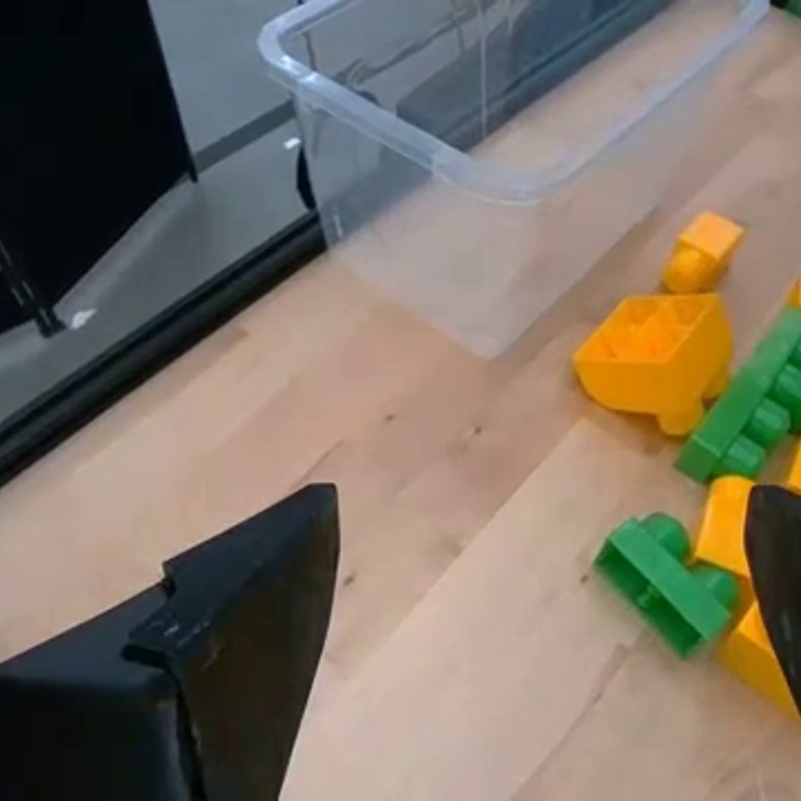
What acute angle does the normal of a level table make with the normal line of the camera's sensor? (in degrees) 35
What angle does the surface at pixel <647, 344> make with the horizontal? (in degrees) 34
